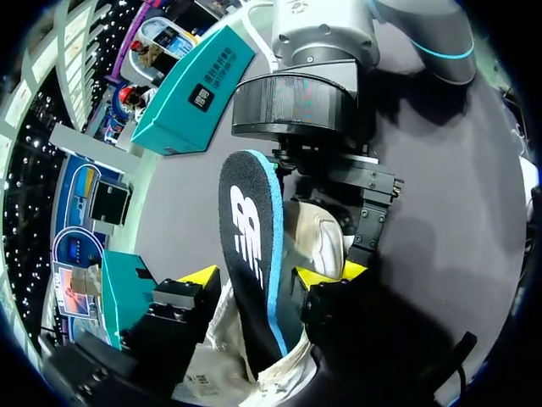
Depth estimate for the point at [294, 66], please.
Approximately 0.106m.

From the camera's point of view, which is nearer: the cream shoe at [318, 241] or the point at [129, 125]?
The cream shoe at [318, 241] is closest.

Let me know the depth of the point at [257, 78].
It's roughly 0.068m from the lens.

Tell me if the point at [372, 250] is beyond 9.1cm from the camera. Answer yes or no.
yes

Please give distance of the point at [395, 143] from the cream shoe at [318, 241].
I'd say 0.163m.

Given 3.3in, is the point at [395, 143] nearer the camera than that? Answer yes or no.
no

